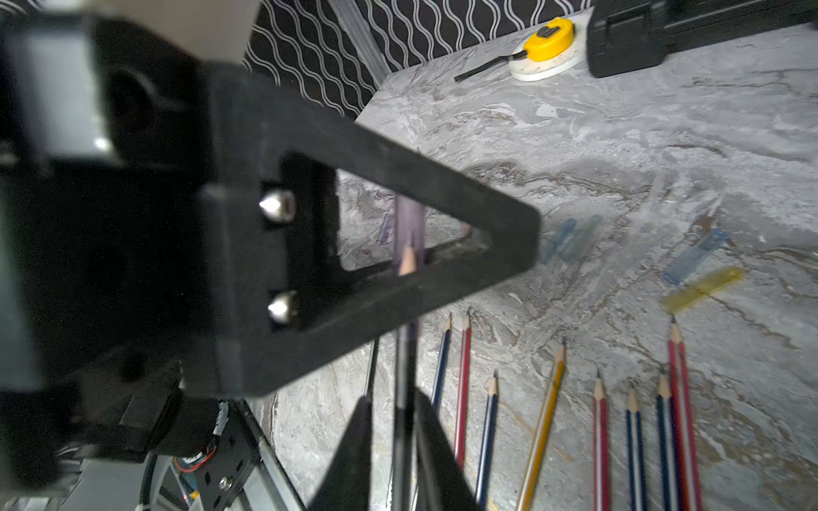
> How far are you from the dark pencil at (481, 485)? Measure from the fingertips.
1.5 inches.
